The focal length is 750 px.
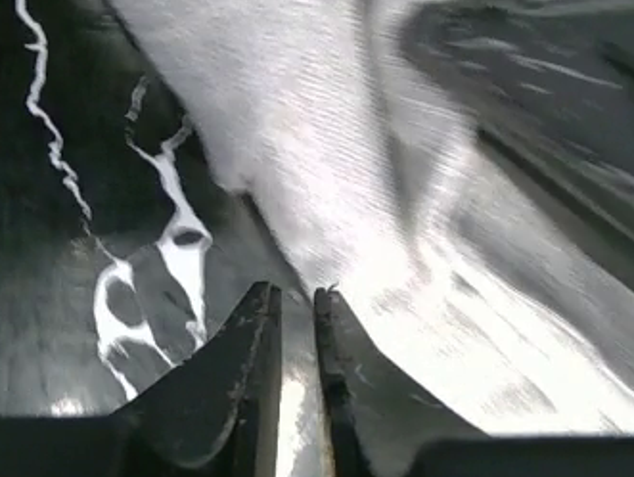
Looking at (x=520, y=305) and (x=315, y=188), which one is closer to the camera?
(x=315, y=188)

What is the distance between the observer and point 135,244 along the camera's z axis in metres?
0.155

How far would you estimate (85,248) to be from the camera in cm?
15.0

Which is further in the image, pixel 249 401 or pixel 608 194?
pixel 608 194

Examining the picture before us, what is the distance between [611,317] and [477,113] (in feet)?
0.279

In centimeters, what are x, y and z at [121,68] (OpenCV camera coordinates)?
(-3.6, -3.1, 13.6)

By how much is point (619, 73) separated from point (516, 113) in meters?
0.022

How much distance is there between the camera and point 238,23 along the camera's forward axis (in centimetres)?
14.0

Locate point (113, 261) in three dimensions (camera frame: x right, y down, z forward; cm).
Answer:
(-4.2, 0.5, 15.5)

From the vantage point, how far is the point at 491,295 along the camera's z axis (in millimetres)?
189

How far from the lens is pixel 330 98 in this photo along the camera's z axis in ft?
0.501

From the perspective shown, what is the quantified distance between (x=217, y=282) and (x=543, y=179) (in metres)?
0.074

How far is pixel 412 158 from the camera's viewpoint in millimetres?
160

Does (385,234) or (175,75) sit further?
(385,234)

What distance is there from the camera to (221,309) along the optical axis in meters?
0.173

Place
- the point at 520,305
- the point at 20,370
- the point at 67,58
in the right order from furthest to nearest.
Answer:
the point at 520,305
the point at 20,370
the point at 67,58

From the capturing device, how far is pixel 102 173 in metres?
0.144

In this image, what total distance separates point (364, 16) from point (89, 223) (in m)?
0.069

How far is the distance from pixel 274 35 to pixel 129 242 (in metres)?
0.052

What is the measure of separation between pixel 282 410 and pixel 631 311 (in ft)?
0.317

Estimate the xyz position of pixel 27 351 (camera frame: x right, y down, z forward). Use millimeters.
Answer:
(-60, 23, 156)

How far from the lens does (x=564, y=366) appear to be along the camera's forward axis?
20.6 cm

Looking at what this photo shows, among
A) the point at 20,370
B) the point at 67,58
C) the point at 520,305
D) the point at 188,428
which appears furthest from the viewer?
the point at 520,305
